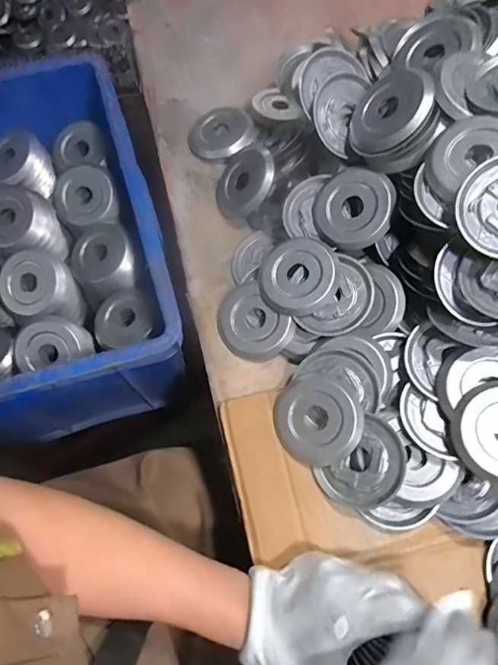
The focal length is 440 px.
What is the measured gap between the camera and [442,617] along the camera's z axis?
306 millimetres

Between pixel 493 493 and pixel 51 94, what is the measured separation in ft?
2.257

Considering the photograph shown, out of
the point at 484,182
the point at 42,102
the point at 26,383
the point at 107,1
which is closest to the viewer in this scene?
the point at 484,182

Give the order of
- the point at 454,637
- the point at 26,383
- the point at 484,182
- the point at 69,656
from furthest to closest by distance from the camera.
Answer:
the point at 26,383 > the point at 484,182 > the point at 454,637 > the point at 69,656

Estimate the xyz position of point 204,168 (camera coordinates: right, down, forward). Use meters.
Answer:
(-0.058, -0.212, 0.574)

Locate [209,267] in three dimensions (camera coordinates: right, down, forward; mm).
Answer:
(-46, -76, 521)

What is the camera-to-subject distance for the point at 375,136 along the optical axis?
440 mm

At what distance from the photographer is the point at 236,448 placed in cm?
43.0

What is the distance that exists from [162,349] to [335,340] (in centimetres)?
17.2

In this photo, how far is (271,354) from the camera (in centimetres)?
46.5

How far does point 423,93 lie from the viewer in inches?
16.41

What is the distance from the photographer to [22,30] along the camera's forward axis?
128.6 cm

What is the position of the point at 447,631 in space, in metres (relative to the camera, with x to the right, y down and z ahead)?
(0.135, 0.203, 0.301)

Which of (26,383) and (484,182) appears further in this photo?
(26,383)

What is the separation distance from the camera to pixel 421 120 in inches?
16.40

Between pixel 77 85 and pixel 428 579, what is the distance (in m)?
0.693

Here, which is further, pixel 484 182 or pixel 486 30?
pixel 486 30

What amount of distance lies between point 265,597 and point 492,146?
42.8 cm

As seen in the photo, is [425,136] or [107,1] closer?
[425,136]

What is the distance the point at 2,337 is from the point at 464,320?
1.775 feet

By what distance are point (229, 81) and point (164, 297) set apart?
37.4 centimetres

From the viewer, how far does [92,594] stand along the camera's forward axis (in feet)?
1.046

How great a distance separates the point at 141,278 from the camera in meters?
0.524
